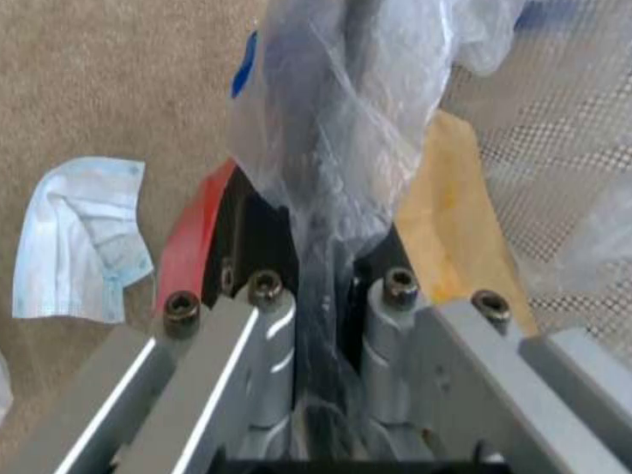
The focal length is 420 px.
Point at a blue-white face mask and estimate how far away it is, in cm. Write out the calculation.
Position in the image: (82, 250)
Edge pixels: (21, 235), (143, 242)
Apparent span = √((143 - 21)² + (242 - 235)²) = 122 px
True span ≈ 10.2 cm
Depth = focal length × true span / apparent span = 420 × 10.2 / 122 = 35.1 cm
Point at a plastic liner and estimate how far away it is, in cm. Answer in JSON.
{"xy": [359, 87], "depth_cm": 10.4}
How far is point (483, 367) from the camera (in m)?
0.07
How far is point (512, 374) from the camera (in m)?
0.07
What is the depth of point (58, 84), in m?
0.39
